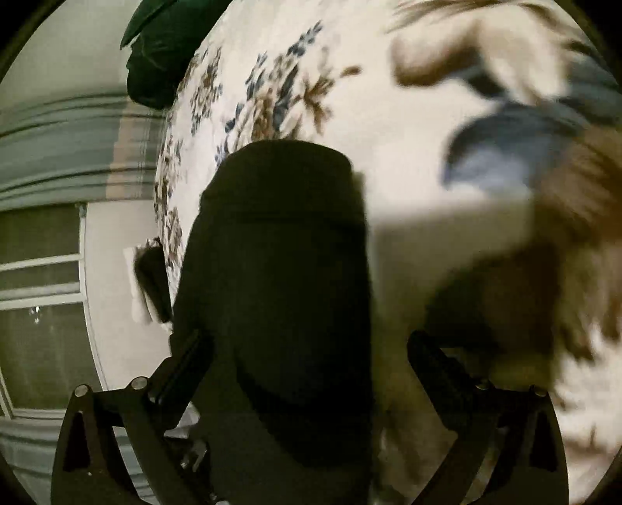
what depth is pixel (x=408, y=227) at ~0.092 meters.
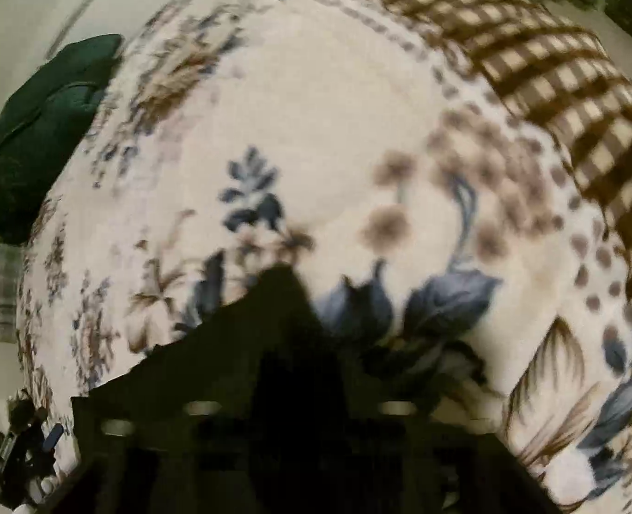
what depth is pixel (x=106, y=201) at ~0.385 meters.
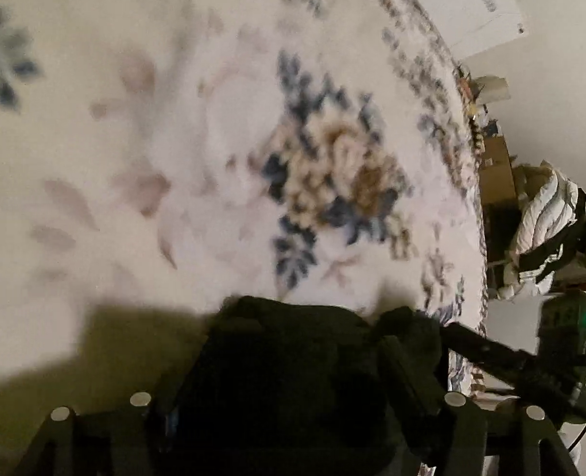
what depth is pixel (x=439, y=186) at ~0.431 meters.
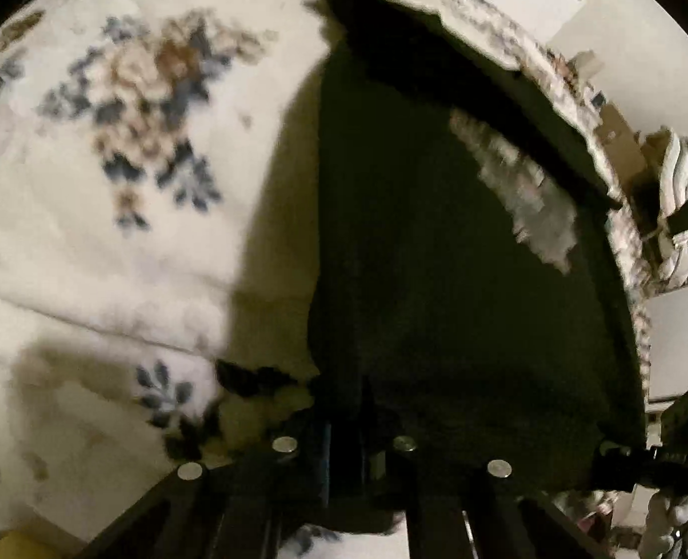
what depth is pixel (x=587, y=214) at ~0.291 meters.
